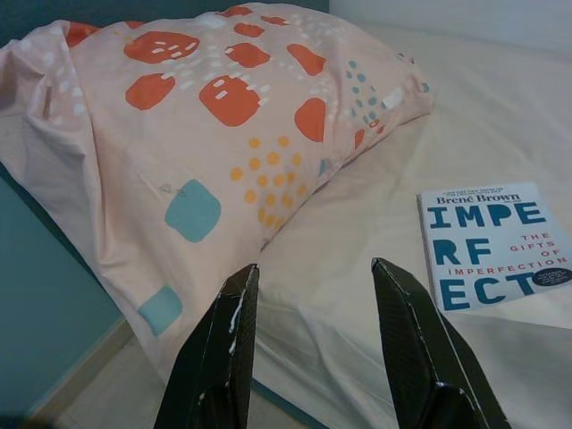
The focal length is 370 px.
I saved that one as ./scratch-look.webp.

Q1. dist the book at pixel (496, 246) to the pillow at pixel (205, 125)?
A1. 34.1 cm

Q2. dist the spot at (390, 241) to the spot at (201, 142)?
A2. 24.7 cm

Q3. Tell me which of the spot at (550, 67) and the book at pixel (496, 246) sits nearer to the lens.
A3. the book at pixel (496, 246)

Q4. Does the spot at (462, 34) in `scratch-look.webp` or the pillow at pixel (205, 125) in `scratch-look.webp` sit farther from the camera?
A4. the spot at (462, 34) in `scratch-look.webp`

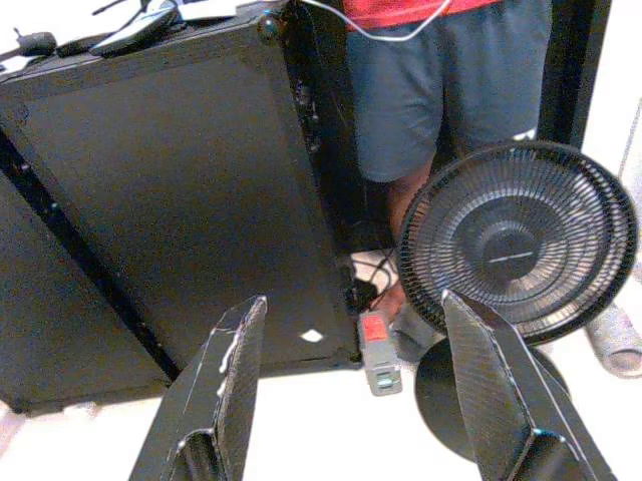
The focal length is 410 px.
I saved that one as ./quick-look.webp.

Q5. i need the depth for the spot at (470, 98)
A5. 74.3 cm

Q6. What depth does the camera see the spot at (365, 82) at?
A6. 75.7 cm

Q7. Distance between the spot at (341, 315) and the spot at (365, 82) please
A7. 46.1 cm

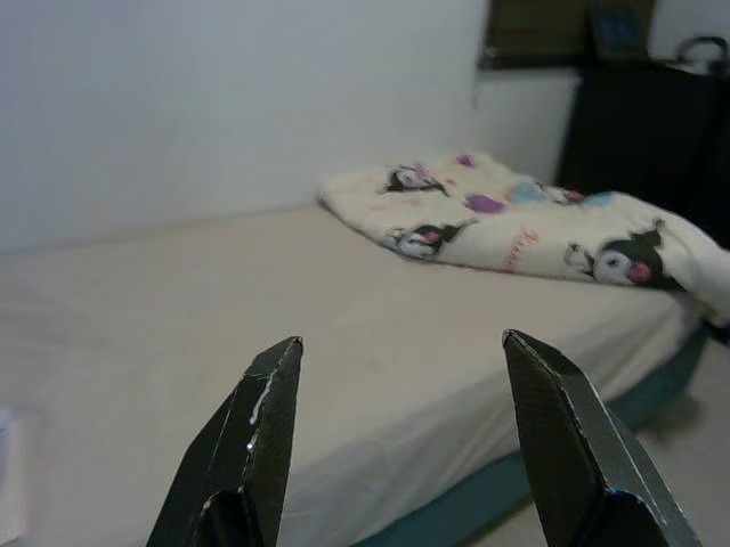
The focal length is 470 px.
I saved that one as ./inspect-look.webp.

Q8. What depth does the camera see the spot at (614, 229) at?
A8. 96.0 cm

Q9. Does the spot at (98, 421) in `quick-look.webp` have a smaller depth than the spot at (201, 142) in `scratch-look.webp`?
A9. no

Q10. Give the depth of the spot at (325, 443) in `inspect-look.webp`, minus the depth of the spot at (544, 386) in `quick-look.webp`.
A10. 51.6 cm

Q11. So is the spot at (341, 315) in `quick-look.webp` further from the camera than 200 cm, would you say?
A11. no

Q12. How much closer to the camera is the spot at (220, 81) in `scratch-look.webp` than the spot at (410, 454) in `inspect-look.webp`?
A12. 22.5 cm

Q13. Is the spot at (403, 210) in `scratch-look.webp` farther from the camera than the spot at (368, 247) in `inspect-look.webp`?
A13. no

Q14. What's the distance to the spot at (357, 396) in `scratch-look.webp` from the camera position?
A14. 37.8 cm

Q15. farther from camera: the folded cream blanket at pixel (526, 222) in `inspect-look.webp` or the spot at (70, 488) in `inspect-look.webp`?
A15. the folded cream blanket at pixel (526, 222) in `inspect-look.webp`

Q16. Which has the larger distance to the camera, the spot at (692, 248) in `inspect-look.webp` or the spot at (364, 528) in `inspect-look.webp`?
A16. the spot at (692, 248) in `inspect-look.webp`

